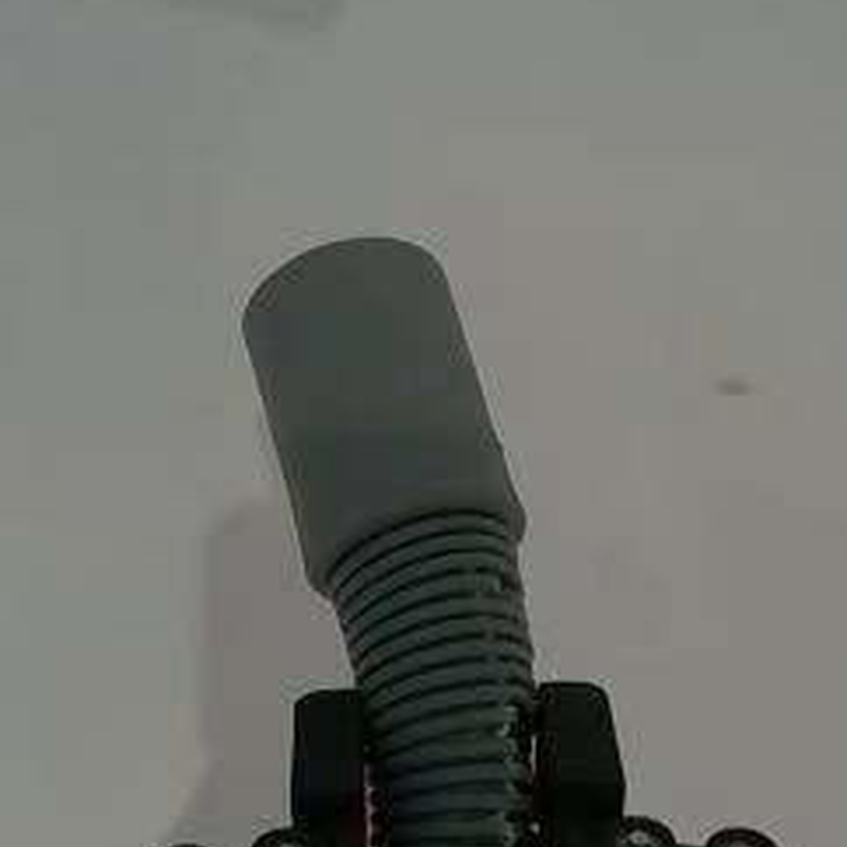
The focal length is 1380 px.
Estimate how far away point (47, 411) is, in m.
0.259
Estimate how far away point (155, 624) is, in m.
0.240
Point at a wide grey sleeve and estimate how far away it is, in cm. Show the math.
Pixel: (376, 400)
Edges: (271, 438), (478, 372)
Size in the image = sqrt((478 - 271)^2 + (438 - 372)^2) = 217 px
Real size: about 2.7 cm
Depth = focal length * real size / size in the image = 1380 * 2.7 / 217 = 17.2 cm
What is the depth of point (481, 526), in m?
0.166
